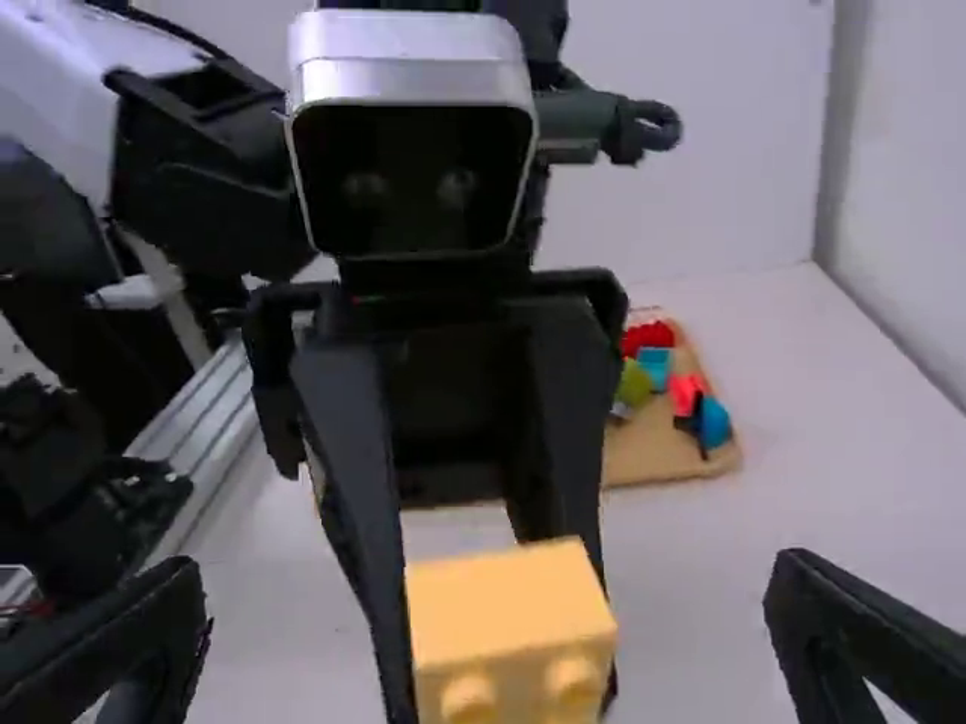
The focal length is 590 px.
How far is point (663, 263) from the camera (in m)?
0.793
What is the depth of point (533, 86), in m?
0.108
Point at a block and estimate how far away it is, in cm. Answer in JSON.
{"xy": [512, 619], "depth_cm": 9.1}
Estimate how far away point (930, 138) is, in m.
0.549
